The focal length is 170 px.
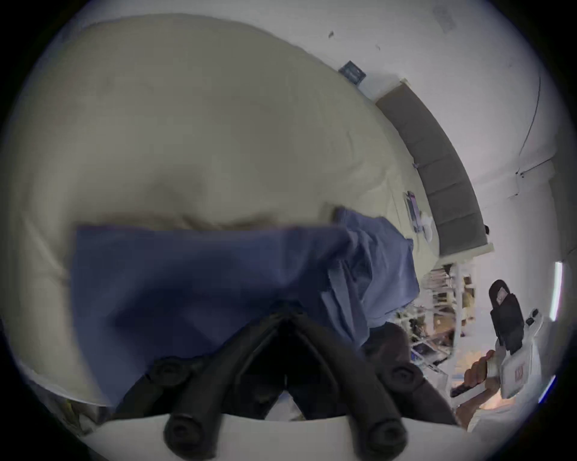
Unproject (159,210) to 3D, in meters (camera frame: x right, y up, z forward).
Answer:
(-0.093, 0.015, 0.100)

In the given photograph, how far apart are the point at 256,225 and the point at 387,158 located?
52.0 cm

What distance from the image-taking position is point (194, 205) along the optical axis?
0.384 feet

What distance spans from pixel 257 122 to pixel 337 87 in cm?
51.7

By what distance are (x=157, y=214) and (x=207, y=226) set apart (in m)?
0.039

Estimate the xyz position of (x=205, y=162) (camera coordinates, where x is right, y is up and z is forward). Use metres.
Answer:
(-0.072, 0.059, 0.128)

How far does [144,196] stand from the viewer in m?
0.094

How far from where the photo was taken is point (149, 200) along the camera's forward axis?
3.78 inches

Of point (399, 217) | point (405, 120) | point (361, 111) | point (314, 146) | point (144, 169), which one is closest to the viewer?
point (144, 169)

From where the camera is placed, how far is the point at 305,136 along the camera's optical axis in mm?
222

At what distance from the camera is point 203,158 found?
0.420 feet

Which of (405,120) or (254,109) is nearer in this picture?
(254,109)

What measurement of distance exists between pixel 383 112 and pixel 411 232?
91.0 cm

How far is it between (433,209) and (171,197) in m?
0.972

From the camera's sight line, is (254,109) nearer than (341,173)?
Yes

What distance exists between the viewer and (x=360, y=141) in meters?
0.353

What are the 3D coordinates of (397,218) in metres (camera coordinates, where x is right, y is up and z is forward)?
(0.271, 0.033, 0.371)

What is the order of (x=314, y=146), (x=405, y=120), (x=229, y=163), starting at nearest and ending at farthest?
(x=229, y=163) < (x=314, y=146) < (x=405, y=120)

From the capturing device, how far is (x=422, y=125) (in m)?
0.642

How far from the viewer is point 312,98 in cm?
28.5

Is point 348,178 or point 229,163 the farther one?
point 348,178

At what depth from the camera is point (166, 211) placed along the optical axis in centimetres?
10.3

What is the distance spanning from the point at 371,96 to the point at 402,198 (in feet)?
3.332
